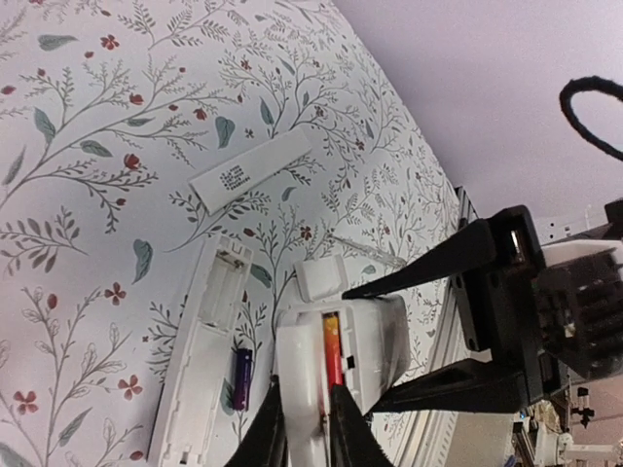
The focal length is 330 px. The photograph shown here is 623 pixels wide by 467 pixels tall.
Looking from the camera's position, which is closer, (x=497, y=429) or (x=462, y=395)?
(x=462, y=395)

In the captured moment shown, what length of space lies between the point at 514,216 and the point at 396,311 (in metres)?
0.08

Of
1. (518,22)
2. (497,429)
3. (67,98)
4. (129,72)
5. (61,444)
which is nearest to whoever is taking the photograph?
(61,444)

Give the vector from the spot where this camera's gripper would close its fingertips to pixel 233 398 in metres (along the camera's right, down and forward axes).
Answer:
(-0.050, 0.061, 0.104)

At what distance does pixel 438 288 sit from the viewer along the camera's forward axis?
1.511 ft

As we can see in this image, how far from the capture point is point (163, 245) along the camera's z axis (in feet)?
0.65

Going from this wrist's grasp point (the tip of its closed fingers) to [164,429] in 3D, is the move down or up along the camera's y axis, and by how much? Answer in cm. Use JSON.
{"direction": "down", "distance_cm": 5.5}

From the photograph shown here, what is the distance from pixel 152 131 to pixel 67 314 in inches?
5.41

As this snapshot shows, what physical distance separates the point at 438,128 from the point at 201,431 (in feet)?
2.27

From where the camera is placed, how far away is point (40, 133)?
0.504 feet

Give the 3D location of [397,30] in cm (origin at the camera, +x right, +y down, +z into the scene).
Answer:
(17.4, -38.8, 55.6)

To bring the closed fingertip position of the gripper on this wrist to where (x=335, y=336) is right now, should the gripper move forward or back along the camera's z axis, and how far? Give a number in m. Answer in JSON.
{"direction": "forward", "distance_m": 0.033}

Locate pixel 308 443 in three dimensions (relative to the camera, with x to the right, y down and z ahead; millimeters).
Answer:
(0, 49, 65)

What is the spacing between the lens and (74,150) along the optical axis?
16.9 cm

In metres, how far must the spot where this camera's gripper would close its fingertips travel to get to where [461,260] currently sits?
0.10

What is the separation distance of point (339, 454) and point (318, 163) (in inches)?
11.99

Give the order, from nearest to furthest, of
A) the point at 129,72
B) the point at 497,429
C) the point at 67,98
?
the point at 67,98, the point at 129,72, the point at 497,429

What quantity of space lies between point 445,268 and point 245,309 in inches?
5.57

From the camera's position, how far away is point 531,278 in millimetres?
135

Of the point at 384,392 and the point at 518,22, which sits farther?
the point at 518,22

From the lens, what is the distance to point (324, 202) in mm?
328

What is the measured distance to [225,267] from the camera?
0.20m

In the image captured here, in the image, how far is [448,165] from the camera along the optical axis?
71.2cm

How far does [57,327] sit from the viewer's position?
138 millimetres

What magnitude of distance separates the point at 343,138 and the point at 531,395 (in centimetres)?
33.9

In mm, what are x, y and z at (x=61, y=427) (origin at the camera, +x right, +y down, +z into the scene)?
(-130, 104, 119)
